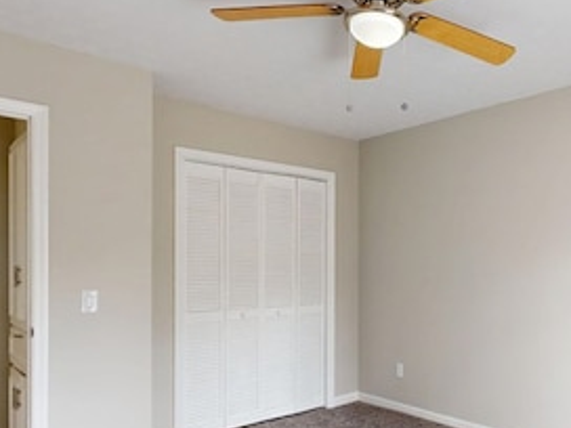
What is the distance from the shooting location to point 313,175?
4783 mm

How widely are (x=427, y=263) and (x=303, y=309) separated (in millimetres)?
1157

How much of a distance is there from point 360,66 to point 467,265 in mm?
1973

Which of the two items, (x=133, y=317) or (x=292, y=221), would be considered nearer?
(x=133, y=317)

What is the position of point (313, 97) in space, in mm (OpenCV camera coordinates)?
(235, -787, 3890)

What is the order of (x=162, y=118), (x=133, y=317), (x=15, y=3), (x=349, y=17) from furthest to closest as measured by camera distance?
(x=162, y=118) → (x=133, y=317) → (x=15, y=3) → (x=349, y=17)

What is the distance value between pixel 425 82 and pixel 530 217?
113cm

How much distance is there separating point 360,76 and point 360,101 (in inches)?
49.4

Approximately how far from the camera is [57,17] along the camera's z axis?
3.04 metres

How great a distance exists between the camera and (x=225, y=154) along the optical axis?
4393 mm

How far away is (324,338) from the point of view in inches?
188

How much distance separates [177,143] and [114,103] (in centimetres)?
73

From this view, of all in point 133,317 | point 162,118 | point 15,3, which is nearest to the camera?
point 15,3

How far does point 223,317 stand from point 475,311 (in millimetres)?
1908

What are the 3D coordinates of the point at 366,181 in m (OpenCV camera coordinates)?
(0.75, -0.29, 4.93)

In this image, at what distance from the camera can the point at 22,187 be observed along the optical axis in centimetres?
380

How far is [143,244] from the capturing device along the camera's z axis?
11.6 feet

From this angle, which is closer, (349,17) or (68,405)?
(349,17)

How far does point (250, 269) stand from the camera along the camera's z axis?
4.50 m

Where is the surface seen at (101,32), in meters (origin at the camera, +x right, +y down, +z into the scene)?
(-0.84, -0.88, 3.16)

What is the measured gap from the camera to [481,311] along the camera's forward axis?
3718 millimetres

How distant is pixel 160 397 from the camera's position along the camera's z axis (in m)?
4.03

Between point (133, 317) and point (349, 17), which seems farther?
point (133, 317)
